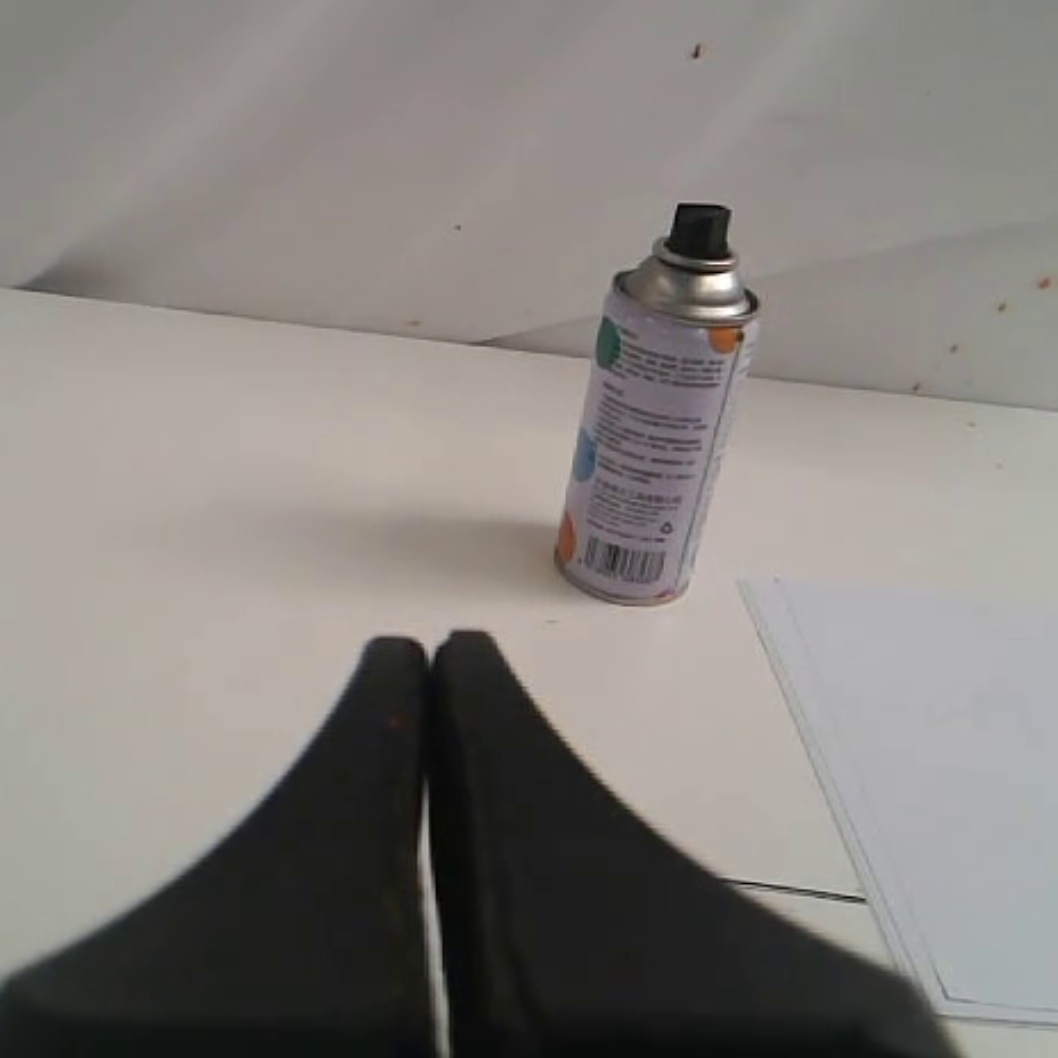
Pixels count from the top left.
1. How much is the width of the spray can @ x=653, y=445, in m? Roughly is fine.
That'd be about 0.06 metres.
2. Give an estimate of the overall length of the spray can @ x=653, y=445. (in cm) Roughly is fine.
Somewhere around 17 centimetres.
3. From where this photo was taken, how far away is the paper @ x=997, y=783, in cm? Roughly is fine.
Depth: 40 centimetres.
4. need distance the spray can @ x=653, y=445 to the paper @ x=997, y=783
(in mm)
Looks like 171 millimetres.
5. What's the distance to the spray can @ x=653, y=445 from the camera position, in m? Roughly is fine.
It's roughly 0.45 metres from the lens.
